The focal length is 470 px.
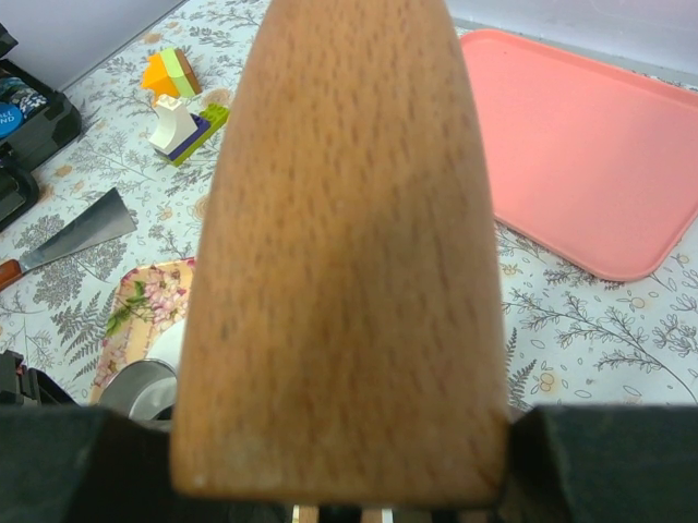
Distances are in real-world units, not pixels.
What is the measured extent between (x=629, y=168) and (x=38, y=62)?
0.83 meters

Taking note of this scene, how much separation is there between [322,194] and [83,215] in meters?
0.56

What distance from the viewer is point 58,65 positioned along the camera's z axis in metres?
0.75

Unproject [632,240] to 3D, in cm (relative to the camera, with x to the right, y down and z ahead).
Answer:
(22.7, -1.7, 37.8)

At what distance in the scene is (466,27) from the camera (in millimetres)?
585

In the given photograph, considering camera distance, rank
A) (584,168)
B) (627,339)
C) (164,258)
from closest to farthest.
1. (627,339)
2. (584,168)
3. (164,258)

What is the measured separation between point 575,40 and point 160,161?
494 mm

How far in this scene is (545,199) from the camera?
0.41 m

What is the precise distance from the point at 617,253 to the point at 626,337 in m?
0.07

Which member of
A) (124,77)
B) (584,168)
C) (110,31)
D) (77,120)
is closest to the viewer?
(584,168)

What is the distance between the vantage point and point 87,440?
36 millimetres

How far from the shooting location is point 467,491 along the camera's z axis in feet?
0.16

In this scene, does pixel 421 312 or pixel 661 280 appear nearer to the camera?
pixel 421 312

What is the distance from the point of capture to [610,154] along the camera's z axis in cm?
42.8

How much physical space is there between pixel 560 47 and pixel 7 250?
2.182 ft

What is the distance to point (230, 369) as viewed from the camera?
4.9 cm

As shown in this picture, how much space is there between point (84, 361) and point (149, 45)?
511mm

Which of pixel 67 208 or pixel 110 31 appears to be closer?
pixel 67 208

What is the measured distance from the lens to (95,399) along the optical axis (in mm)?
388

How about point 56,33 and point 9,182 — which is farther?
point 56,33

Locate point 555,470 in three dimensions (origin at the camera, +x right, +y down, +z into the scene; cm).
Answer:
(1.6, 1.6, 3.6)

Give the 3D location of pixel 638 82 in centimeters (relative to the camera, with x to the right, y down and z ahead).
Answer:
(28.4, -17.6, 46.3)

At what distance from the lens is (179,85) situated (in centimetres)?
59.9
